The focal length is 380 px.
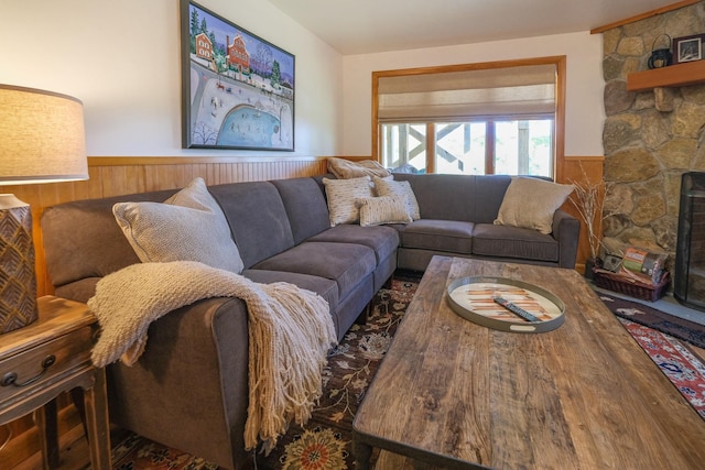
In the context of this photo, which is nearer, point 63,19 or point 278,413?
point 278,413

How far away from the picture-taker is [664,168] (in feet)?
9.93

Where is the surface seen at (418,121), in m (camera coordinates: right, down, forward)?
(0.69, -1.19, 4.02)

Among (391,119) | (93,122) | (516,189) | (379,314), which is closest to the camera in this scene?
(93,122)

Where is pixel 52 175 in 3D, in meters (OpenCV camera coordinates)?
(-0.82, -0.16, 1.04)

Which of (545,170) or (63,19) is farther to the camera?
(545,170)

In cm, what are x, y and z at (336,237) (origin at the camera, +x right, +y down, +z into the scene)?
(-11, 1, 261)

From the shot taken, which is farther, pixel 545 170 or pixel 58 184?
pixel 545 170

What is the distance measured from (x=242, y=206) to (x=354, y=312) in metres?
0.84

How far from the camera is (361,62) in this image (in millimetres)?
4125

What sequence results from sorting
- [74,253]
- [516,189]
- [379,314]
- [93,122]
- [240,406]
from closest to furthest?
1. [240,406]
2. [74,253]
3. [93,122]
4. [379,314]
5. [516,189]

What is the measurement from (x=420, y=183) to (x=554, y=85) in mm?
1514

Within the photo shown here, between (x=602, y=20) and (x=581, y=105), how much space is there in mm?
665

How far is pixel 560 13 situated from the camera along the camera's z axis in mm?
2986

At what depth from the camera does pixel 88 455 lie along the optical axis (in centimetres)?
136

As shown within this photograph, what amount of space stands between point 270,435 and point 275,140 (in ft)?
7.42

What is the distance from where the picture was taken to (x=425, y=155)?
4.15 meters

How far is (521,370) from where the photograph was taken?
100 centimetres

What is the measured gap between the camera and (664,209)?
3047mm

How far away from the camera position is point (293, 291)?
1.48 m

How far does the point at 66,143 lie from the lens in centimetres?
108

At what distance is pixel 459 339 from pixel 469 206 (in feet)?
8.24

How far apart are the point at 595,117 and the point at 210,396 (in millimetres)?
3771
